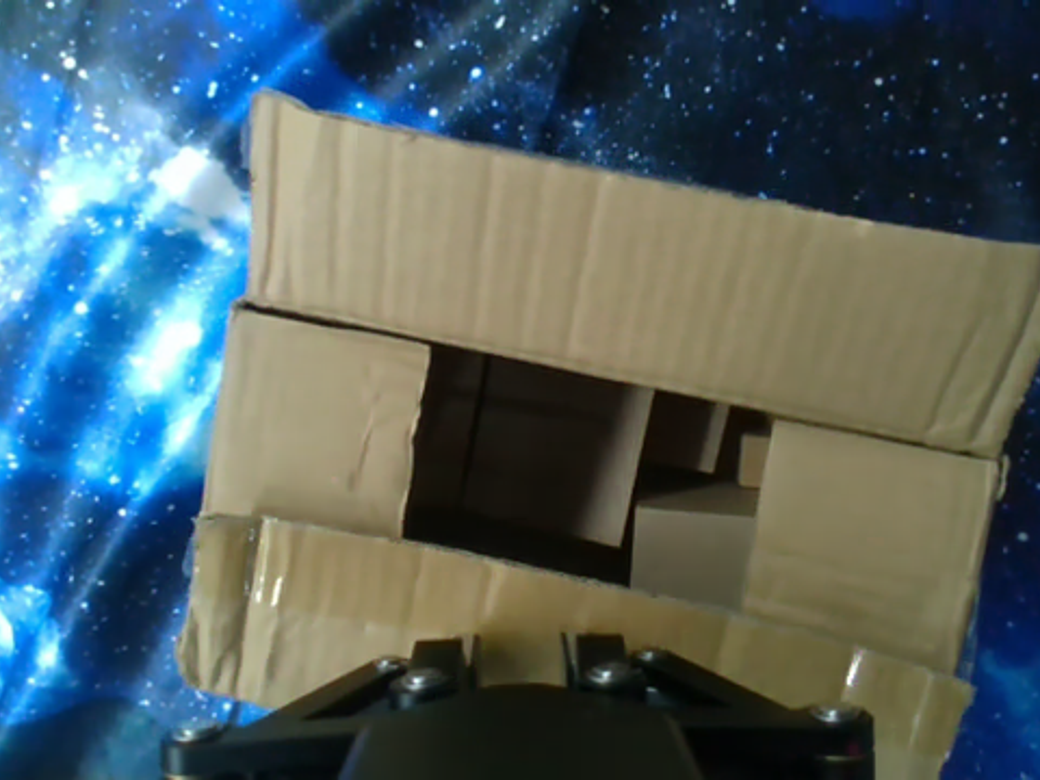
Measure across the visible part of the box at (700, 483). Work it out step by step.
Physical span ~ 20.7 cm
Endpoints: (221, 390), (982, 538)
Span in the image = sqrt((982 - 221)**2 + (538 - 390)**2) = 775 px
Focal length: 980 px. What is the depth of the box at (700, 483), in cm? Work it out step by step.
Distance from the camera = focal length * physical span / span in the image = 980 * 20.7 / 775 = 26.2 cm
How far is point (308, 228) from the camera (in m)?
0.252
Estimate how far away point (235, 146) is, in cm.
40.5
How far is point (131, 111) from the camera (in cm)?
41.1
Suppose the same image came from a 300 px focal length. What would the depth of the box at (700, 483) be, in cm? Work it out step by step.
Distance from the camera = focal length * physical span / span in the image = 300 * 20.7 / 775 = 8.0 cm
